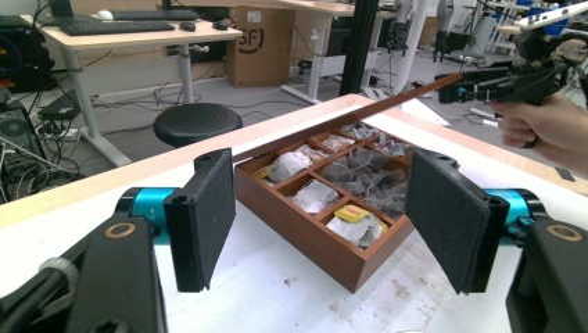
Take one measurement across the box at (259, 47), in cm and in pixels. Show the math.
Physical size ≈ 54.0 cm
Opposite edges: (227, 44), (289, 51)
Size in the image = √((289 - 227)² + (51 - 44)²) = 62 px
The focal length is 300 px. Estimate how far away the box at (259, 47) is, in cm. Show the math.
Distance from the camera = focal length · physical size / size in the image = 300 · 54.0 / 62 = 261.3 cm
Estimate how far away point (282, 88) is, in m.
2.735
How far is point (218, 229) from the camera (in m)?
0.090
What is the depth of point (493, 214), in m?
0.070
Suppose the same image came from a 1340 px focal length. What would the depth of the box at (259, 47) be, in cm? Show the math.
Distance from the camera = focal length · physical size / size in the image = 1340 · 54.0 / 62 = 1167.1 cm
